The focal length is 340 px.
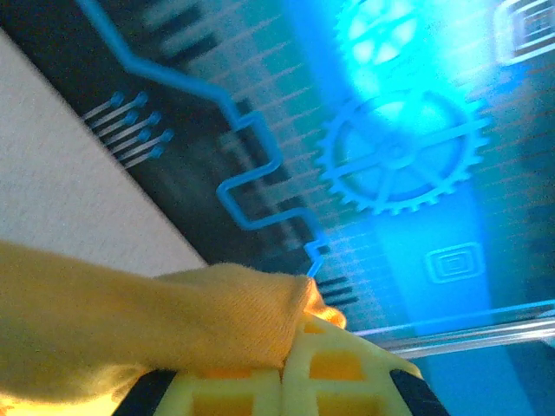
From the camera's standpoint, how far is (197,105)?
22.33 inches

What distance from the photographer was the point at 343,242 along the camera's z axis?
2.423 feet

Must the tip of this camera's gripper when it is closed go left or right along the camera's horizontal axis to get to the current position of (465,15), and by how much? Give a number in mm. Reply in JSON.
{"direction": "right", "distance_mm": 254}

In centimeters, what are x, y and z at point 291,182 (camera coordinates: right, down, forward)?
(2.8, -4.8, 65.1)

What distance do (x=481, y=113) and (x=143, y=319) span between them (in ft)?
1.991

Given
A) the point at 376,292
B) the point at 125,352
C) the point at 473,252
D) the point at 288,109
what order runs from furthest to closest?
the point at 376,292 > the point at 473,252 > the point at 288,109 > the point at 125,352

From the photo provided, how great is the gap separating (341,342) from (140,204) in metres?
0.663

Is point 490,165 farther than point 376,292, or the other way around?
point 376,292

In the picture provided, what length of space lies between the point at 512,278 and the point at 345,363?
86.3 centimetres

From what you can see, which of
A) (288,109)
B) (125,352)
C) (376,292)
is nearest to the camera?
(125,352)

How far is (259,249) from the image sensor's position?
771 mm

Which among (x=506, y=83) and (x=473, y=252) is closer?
(x=506, y=83)

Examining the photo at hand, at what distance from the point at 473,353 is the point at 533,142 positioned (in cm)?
57.6

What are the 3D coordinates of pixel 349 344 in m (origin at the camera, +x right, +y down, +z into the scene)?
(0.015, 0.029, 0.072)

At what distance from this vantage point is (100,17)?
1.617 ft

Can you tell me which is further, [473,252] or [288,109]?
[473,252]

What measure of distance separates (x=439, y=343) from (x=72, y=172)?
940mm

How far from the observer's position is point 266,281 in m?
0.082

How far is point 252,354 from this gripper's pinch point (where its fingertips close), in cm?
2.5

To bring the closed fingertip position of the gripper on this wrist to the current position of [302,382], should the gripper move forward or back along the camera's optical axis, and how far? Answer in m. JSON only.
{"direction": "back", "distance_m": 0.034}

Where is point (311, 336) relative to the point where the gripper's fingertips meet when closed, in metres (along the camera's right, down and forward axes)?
(0.006, -0.005, -0.017)

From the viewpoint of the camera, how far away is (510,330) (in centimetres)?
84.1

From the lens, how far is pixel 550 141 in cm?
54.9

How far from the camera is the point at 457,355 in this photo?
872 millimetres

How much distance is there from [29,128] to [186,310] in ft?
1.877

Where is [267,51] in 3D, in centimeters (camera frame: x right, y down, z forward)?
(-1.5, -23.5, 50.6)

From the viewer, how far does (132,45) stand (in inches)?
20.23
